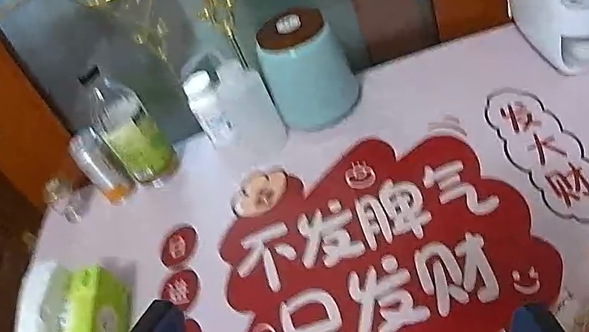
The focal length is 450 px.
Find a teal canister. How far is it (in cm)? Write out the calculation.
Position in the image: (315, 90)
Opposite edges: (278, 16), (332, 124)
Size in pixels = √((332 - 278)² + (124 - 16)²) = 121 px
True size ≈ 15.8 cm
Distance from the camera = focal length · true size / size in pixels = 450 · 15.8 / 121 = 58.8 cm
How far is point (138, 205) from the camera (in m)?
0.609
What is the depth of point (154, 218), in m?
0.582
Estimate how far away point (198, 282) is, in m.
0.492
